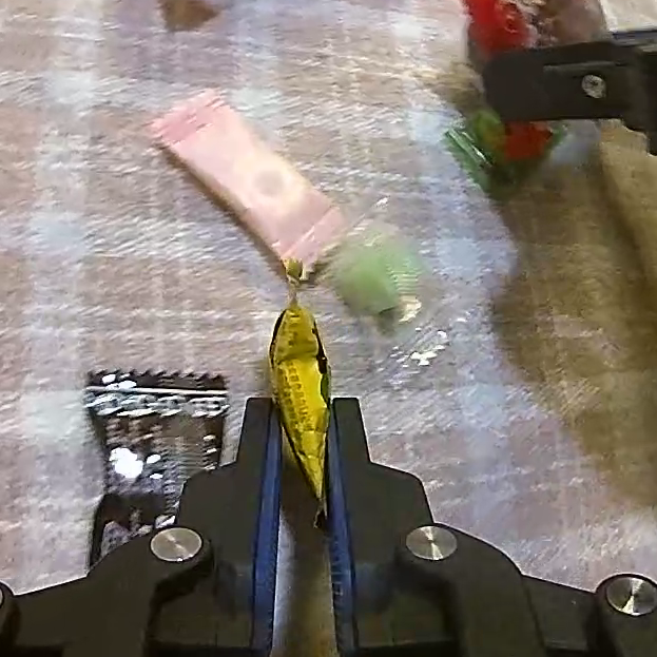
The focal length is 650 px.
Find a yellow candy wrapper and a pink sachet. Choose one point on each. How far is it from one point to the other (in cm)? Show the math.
Yellow candy wrapper: at (293, 351), depth ≈ 12.5 cm
Pink sachet: at (275, 204), depth ≈ 14.5 cm
Difference across the image ≈ 3.0 cm
Depth difference = 14.5 - 12.5 = 2.0 cm
Distance = √(difference across the image² + depth difference²) = √(3.0² + 2.0²) = 3.6 cm
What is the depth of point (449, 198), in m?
0.168
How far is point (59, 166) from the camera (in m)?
0.138
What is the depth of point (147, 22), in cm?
16.0
